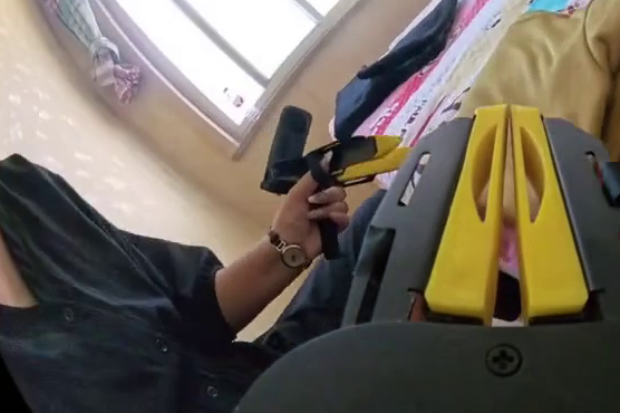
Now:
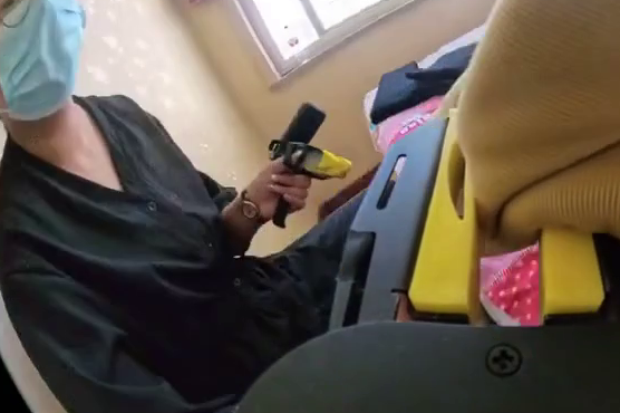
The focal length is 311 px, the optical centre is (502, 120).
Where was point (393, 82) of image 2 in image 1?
[348, 94]
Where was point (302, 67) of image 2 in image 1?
[257, 123]
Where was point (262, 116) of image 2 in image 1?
[232, 189]
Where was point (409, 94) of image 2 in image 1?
[368, 95]
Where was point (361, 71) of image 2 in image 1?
[316, 102]
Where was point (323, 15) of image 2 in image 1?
[261, 64]
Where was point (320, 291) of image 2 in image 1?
hidden
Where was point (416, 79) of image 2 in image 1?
[372, 76]
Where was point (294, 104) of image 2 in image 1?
[264, 166]
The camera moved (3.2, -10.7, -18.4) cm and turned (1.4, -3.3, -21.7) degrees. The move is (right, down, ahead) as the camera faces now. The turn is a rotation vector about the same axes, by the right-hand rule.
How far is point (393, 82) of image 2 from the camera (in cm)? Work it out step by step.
Same point in image 1: (348, 94)
Lens distortion: too large to triangulate
Depth by eye ≈ 131.9 cm
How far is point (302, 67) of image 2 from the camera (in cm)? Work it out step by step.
Same point in image 1: (257, 123)
Lens distortion: too large to triangulate
Depth by eye ≈ 176.3 cm
